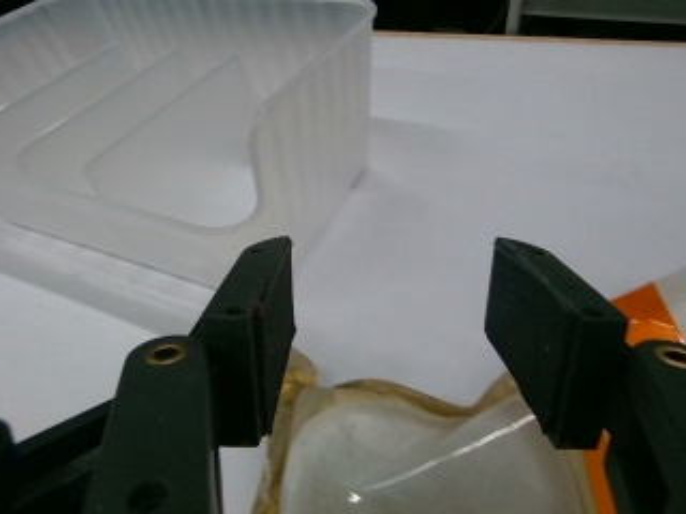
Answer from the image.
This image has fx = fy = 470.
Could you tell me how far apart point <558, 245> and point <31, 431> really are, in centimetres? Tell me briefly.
Going straight from point <558, 245> to point <31, 431> covers 25.0 centimeters.
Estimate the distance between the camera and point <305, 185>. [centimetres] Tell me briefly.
Point <305, 185> is at a depth of 21.2 centimeters.
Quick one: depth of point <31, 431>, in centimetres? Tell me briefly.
The camera depth at point <31, 431> is 19.2 centimeters.
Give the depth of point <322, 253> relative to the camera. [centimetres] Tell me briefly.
The z-distance from the camera to point <322, 253> is 24.1 centimeters.
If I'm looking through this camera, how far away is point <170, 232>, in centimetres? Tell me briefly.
Point <170, 232> has a depth from the camera of 19.7 centimeters.
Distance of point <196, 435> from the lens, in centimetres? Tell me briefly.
The distance between the lens and point <196, 435> is 5.6 centimeters.
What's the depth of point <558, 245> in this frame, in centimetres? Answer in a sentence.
In this image, the depth of point <558, 245> is roughly 22.8 centimeters.
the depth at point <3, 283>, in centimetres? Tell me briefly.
The camera sees point <3, 283> at a depth of 25.5 centimeters.
